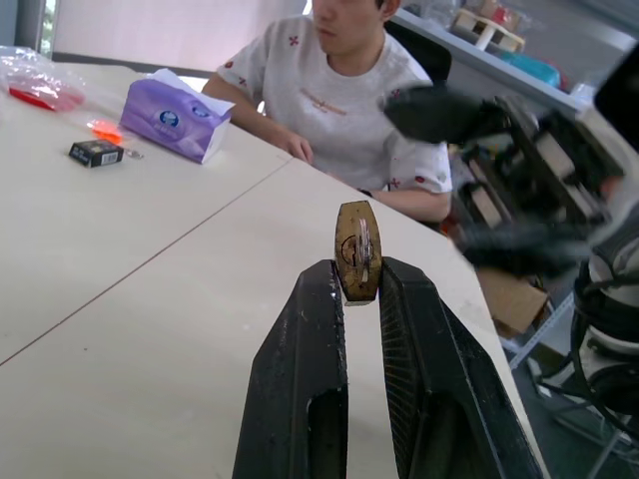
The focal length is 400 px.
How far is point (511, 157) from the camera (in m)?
0.181
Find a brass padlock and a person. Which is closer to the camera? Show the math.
Brass padlock: pixel (355, 250), depth ~ 9.7 cm
Person: pixel (334, 81), depth ~ 90.2 cm
Compare the depths: 9.7 < 90.2
Closer: brass padlock
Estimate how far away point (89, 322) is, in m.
0.253
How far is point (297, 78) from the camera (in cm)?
92.0
